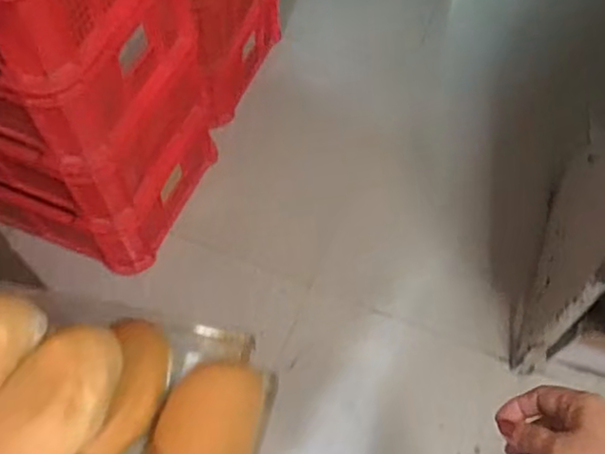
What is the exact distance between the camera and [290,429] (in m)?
1.20

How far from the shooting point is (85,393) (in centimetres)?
60.7

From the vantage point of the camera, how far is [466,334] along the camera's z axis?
125.6 cm

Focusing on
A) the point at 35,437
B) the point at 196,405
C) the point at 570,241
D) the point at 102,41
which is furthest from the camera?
the point at 570,241

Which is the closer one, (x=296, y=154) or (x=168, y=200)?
(x=168, y=200)

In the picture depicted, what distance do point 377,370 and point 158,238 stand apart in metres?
0.49

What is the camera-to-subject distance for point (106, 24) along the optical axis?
94.2cm

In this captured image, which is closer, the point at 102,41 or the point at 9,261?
the point at 102,41

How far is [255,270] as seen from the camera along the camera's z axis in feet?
4.43

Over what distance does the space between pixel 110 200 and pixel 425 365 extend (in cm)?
61.6

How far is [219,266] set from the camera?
1356 mm

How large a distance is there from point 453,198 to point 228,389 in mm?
838

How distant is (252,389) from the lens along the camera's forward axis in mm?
686

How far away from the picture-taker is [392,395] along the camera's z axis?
1.22 m

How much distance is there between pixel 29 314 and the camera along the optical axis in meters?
0.66

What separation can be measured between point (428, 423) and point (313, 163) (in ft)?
1.94

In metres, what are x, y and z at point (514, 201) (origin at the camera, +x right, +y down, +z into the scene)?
(0.475, -0.056, 1.474)

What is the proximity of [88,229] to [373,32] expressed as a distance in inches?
34.80

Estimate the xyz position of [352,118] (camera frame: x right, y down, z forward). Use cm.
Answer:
(11.2, -24.1, 149.5)

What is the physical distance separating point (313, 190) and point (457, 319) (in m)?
0.40

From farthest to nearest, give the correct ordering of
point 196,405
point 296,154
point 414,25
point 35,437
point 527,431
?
point 414,25 > point 296,154 > point 196,405 > point 35,437 > point 527,431

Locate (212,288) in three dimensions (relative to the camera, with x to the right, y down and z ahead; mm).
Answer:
(-168, 117, 1326)
